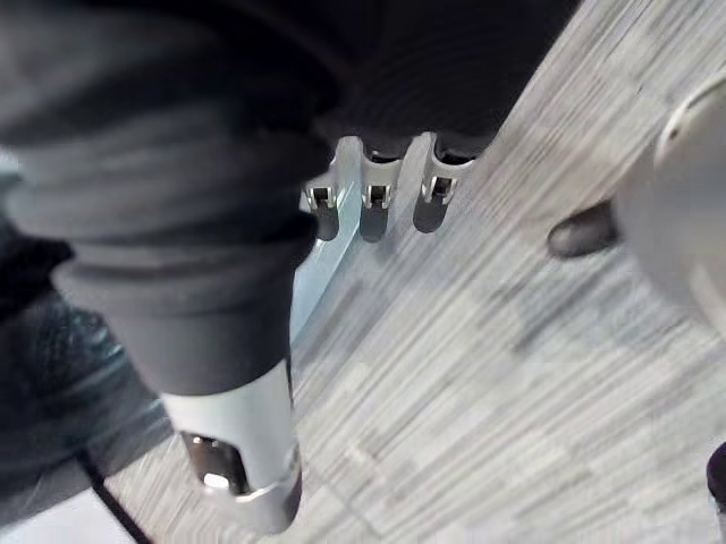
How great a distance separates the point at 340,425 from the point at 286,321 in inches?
31.03

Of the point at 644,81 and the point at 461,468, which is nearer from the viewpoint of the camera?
the point at 644,81

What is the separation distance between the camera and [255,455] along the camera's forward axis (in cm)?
6.3

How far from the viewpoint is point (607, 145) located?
0.494m

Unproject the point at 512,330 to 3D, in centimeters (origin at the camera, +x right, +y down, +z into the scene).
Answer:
(27.6, 7.8, 59.6)

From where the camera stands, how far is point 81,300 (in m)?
0.047

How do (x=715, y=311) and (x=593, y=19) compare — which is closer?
(x=715, y=311)

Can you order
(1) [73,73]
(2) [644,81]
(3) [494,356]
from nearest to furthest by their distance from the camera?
(1) [73,73]
(2) [644,81]
(3) [494,356]

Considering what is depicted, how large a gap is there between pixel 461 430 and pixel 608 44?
2.190 feet

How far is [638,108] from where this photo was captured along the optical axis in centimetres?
47.3

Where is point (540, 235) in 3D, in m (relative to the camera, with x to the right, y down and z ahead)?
(0.301, -0.081, 0.551)

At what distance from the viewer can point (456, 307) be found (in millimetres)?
625

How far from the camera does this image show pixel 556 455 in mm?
606

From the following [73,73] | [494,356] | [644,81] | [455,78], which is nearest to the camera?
[73,73]

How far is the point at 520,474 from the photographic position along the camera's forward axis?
637 mm

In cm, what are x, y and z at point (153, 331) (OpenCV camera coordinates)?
(-2.9, 0.7, 5.0)

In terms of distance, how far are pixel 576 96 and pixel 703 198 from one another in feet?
1.332

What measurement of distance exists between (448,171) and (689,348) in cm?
60.6

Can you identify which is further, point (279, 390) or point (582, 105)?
point (582, 105)

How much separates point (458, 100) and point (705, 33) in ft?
2.105

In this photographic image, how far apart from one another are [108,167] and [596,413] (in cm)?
72.1

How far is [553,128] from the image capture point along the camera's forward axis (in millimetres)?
516

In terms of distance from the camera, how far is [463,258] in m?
0.604
